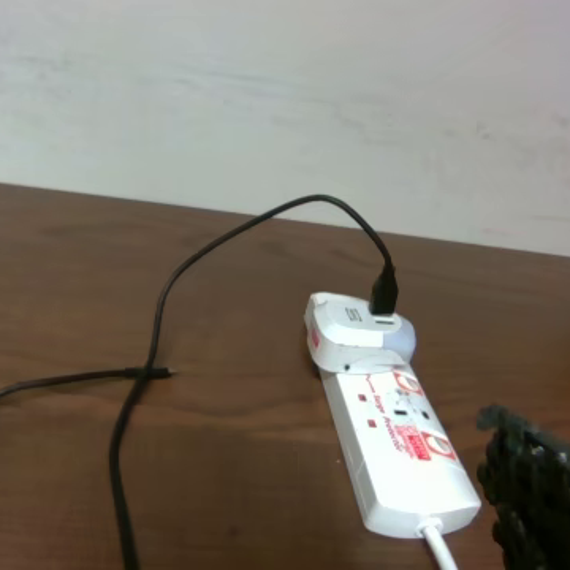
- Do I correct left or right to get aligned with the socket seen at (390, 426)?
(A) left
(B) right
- B
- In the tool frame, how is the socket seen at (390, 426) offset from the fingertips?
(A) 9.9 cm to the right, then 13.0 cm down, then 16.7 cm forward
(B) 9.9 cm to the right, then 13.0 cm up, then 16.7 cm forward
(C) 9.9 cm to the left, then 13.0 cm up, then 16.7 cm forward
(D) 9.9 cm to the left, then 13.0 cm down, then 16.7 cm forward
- A
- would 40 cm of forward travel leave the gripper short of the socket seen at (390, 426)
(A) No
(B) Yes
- A
